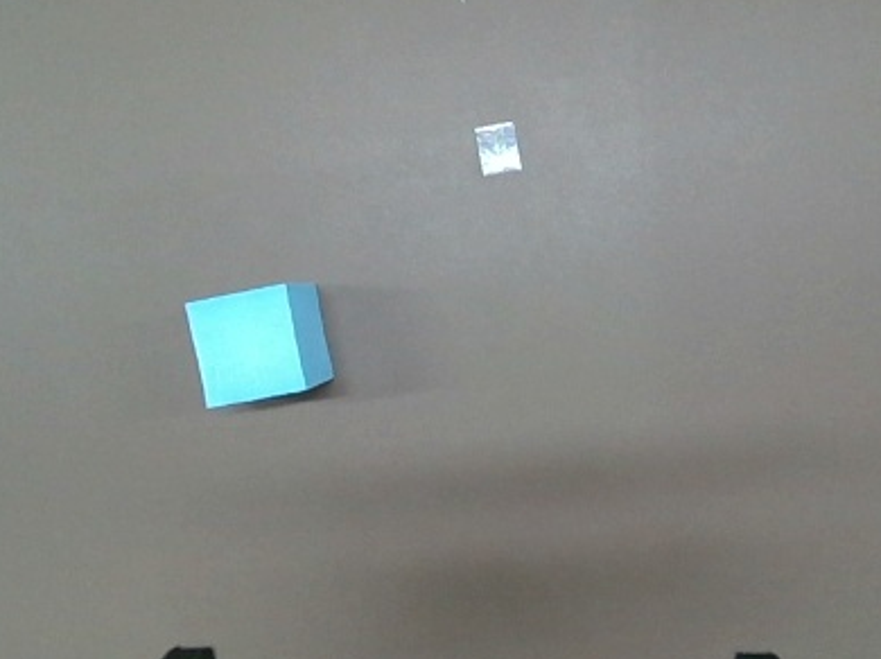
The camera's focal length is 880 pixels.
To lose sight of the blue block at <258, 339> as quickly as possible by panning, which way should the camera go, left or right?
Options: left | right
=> right
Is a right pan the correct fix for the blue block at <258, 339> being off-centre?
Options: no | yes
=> no
